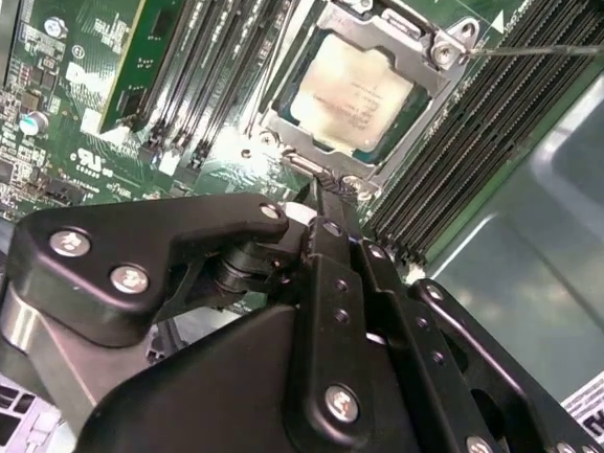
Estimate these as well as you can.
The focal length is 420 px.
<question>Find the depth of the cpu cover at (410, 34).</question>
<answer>about 6.4 in</answer>
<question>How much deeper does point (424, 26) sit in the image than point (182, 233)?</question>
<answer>about 3.2 in</answer>
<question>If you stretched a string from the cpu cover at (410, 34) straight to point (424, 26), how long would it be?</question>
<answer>about 0.3 in</answer>
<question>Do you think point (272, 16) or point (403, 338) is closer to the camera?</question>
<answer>point (403, 338)</answer>
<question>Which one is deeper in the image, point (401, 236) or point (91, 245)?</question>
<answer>point (401, 236)</answer>
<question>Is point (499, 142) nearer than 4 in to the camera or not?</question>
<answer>no</answer>
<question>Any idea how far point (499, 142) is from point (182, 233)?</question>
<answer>about 6.5 in</answer>
